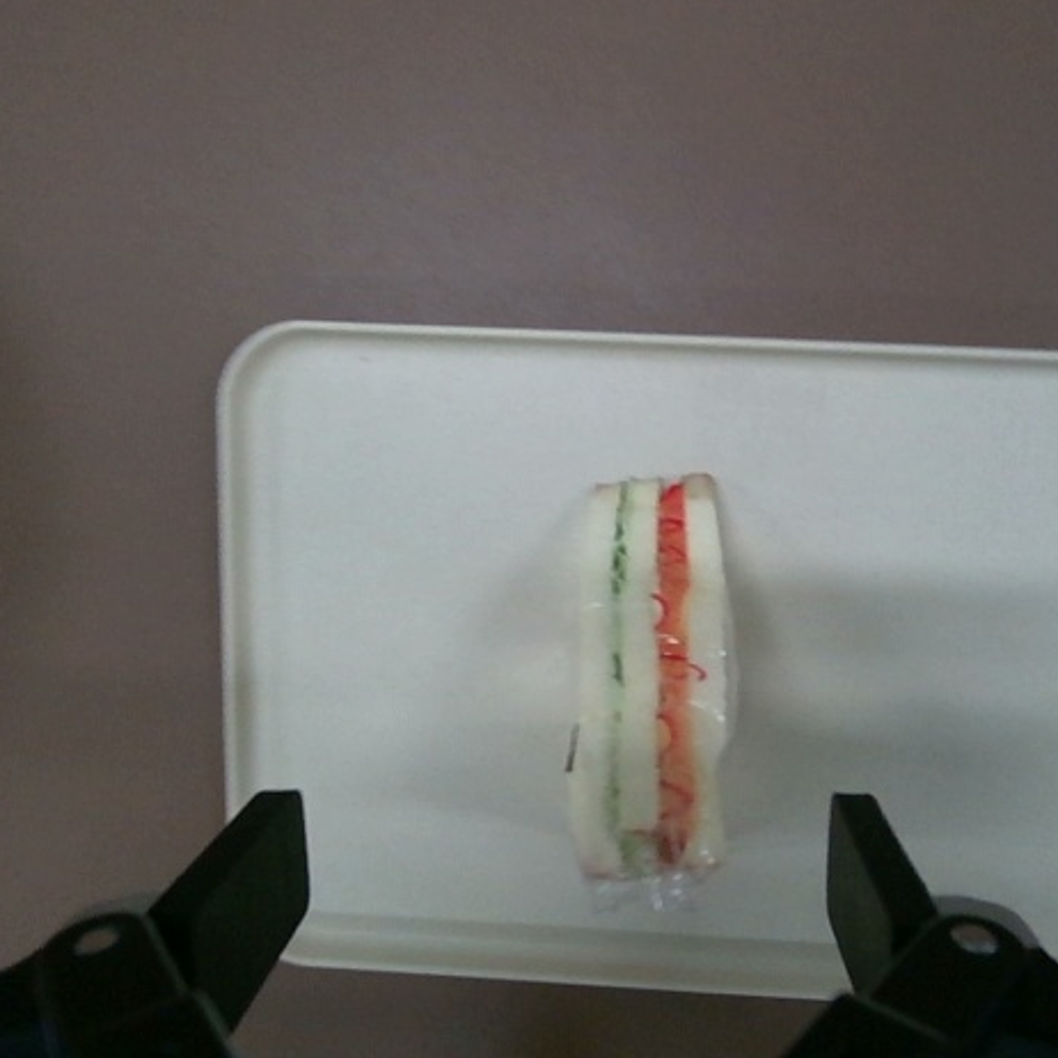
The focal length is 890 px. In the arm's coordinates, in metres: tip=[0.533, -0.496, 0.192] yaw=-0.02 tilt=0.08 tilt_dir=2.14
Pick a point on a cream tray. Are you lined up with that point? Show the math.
Cream tray: pixel (1001, 532)
Spot straight below the gripper: (621, 633)
Gap right in the image ≈ 0.145 m
Gap up in the image ≈ 0.028 m
Image right, in the arm's axes = (cos(yaw), sin(yaw)) = (cos(-0.02), sin(-0.02)) = (1.000, -0.020)
Image up, in the arm's axes = (-sin(yaw), cos(yaw)) = (0.020, 1.000)
Move = gap right · image right + gap up · image up = 0.145 · (1.000, -0.020) + 0.028 · (0.020, 1.000) = (0.146, 0.025) m
Goal = tip + move = (0.533, -0.496) + (0.146, 0.025) = (0.679, -0.471) m
Distance to move = √(0.146² + 0.025²) = 0.148 m
Lined up (within 0.02 m)? 0.148 ≥ 0.02, so no
